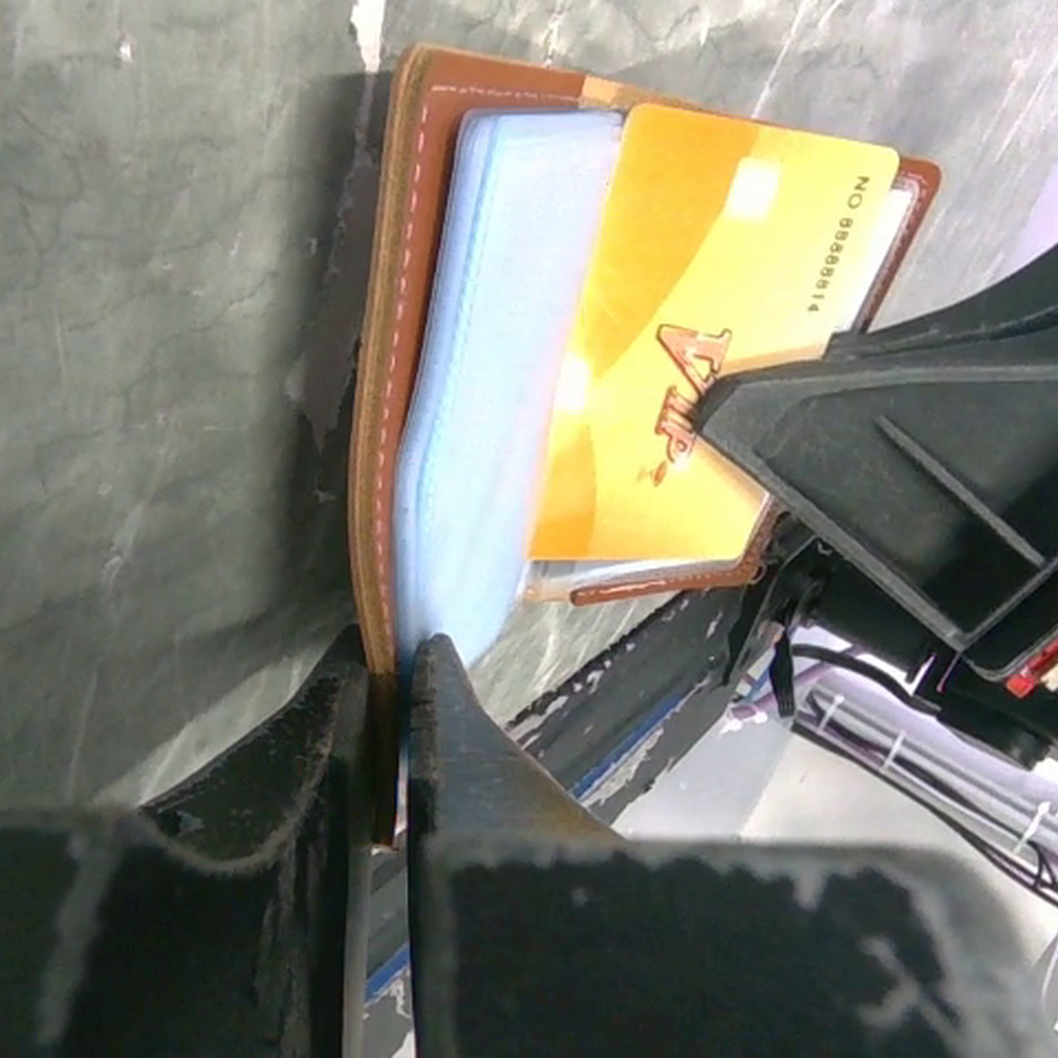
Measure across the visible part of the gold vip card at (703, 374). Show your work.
Physical size ~ 8.1 cm
Edge pixels: (655, 558), (768, 125)
Apparent size = sqrt((768 - 655)**2 + (558 - 125)**2) = 448 px
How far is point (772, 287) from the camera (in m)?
0.17
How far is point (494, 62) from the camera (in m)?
0.11
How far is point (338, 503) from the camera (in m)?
0.14
